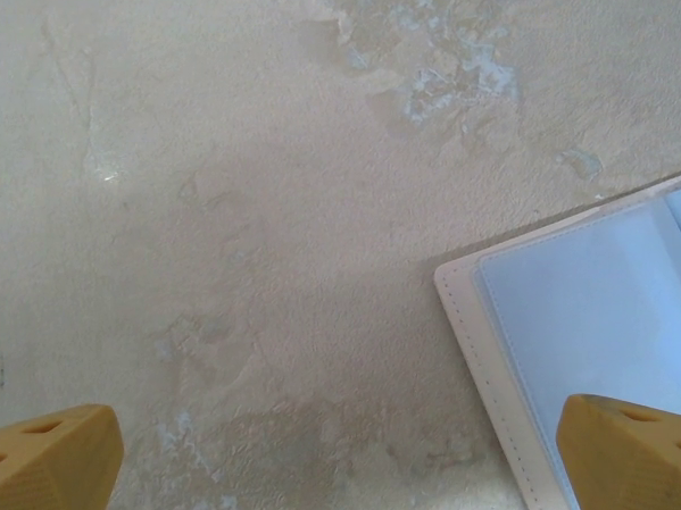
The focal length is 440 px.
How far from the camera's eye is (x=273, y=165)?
0.172 m

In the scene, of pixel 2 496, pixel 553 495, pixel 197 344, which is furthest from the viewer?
pixel 197 344

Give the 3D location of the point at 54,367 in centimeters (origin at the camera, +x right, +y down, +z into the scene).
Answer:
(-11.4, 4.5, 17.2)

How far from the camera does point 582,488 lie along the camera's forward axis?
0.086 metres

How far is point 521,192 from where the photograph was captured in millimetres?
154

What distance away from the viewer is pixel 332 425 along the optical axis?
0.151 meters

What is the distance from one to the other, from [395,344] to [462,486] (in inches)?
1.94

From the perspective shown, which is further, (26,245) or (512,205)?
(26,245)

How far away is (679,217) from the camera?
0.469 feet

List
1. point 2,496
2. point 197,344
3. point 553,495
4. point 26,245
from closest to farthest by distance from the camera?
1. point 2,496
2. point 553,495
3. point 197,344
4. point 26,245

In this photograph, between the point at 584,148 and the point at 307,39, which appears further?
the point at 307,39

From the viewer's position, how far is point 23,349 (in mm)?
176

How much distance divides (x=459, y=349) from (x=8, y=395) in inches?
6.97

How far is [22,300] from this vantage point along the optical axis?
18.0 centimetres

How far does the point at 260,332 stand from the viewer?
161 mm

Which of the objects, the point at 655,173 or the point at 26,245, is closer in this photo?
the point at 655,173

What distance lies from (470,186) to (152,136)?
0.129 meters

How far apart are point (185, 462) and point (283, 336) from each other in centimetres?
5.8

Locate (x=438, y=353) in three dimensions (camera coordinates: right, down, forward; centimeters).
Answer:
(3.3, 3.3, 15.0)

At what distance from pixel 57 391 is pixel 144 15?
0.165m

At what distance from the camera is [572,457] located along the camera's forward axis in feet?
0.292

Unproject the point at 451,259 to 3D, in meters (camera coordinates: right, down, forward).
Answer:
(0.038, 0.002, 0.154)

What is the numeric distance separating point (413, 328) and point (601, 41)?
0.402ft
